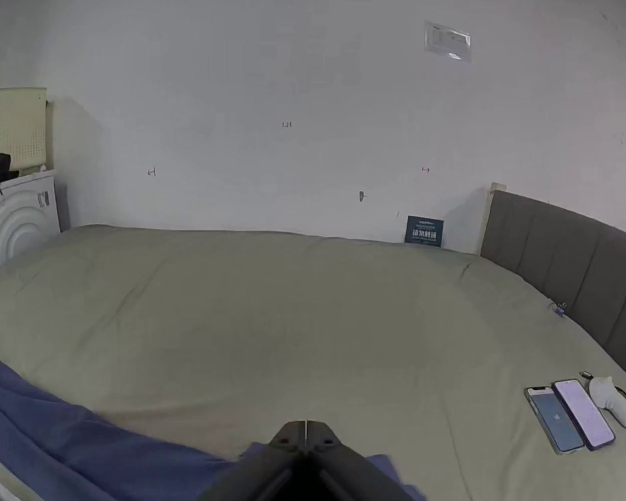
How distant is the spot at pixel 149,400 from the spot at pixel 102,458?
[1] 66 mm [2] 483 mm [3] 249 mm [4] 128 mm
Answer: 4
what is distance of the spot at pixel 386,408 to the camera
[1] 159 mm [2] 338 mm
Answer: 2
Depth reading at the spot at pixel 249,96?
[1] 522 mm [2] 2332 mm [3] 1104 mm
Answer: 3
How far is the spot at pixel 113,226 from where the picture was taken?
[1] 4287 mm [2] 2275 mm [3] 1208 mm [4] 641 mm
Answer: 3
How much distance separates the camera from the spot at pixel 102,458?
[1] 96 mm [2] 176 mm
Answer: 2
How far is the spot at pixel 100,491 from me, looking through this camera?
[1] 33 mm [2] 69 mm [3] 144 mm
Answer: 3
